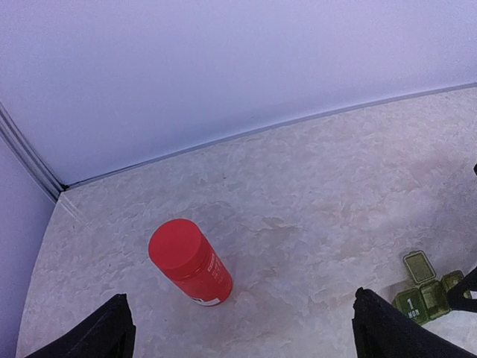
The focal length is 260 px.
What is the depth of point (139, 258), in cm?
34.5
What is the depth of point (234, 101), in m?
0.478
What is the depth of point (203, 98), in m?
0.465
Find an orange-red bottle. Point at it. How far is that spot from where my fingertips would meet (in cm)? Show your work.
Where the fingertips would meet: pixel (242, 309), depth ≈ 9.4 cm
Orange-red bottle: pixel (190, 261), depth ≈ 20.6 cm
Ahead = object depth − fingertip depth = 20.6 − 9.4 = 11.2 cm
Right of the fingertips ≈ -4.1 cm
Down from the fingertips ≈ 1.6 cm
Straight-line distance = √(ahead² + right² + down²) = √(11.2² + (-4.1)² + 1.6²) = 12.0 cm
